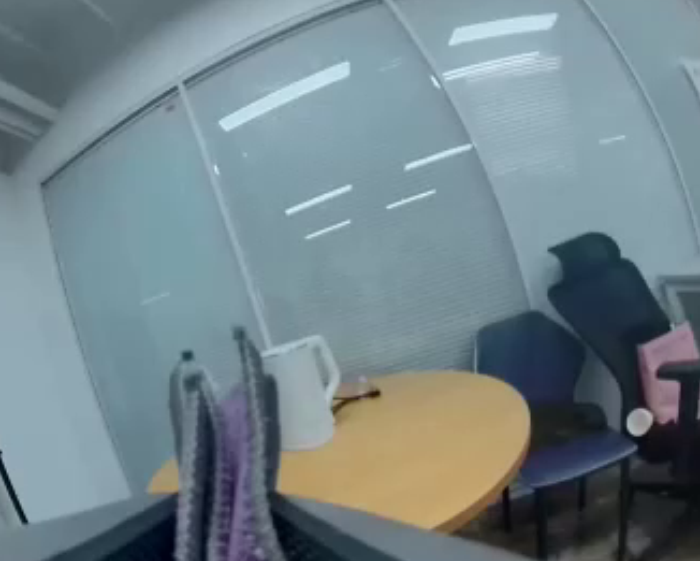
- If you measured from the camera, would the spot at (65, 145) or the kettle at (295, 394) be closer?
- The kettle at (295, 394)
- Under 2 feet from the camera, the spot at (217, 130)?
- No
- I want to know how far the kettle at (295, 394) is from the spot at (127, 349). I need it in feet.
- 3.9 feet
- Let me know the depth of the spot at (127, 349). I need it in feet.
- 4.5 feet
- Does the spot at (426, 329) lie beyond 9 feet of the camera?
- No
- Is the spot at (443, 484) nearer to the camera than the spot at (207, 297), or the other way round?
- The spot at (443, 484)
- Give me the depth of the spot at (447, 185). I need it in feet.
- 4.6 feet
